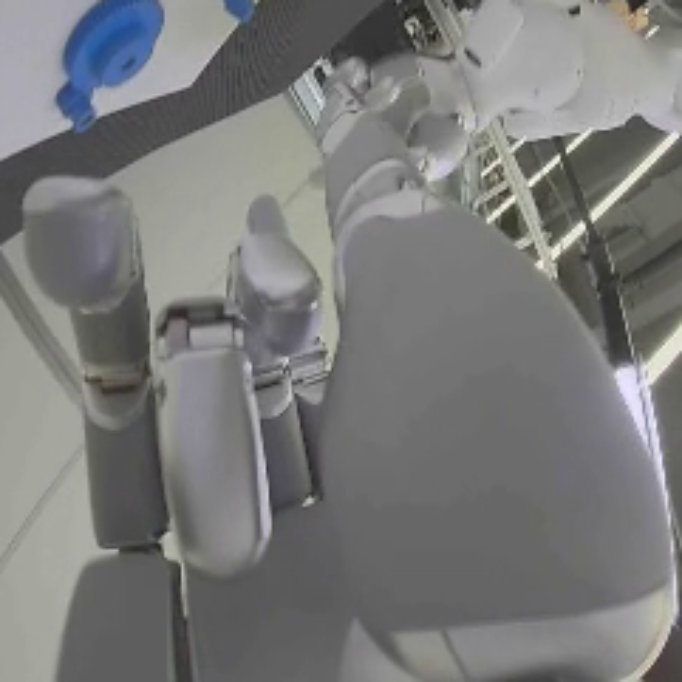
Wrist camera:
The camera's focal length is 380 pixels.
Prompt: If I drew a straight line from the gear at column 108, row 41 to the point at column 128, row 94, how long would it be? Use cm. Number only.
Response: 11.3

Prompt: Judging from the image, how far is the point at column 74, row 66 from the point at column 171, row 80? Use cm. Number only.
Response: 16.6

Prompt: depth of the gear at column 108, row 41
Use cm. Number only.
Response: 16.0

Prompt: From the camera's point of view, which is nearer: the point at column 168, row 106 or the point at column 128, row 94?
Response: point at column 128, row 94

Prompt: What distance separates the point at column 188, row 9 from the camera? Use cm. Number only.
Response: 21.6

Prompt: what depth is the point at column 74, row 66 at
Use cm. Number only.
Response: 15.5

